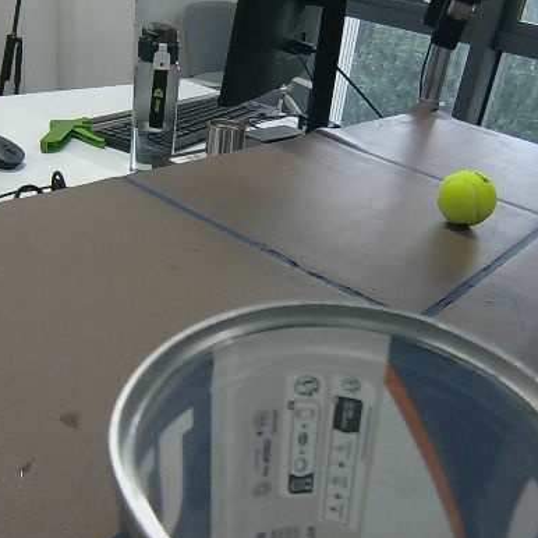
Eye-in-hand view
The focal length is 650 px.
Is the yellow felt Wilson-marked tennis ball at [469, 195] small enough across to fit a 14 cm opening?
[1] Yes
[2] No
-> 1
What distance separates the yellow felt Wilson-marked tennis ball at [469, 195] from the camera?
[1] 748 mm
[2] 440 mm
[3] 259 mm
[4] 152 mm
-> 1
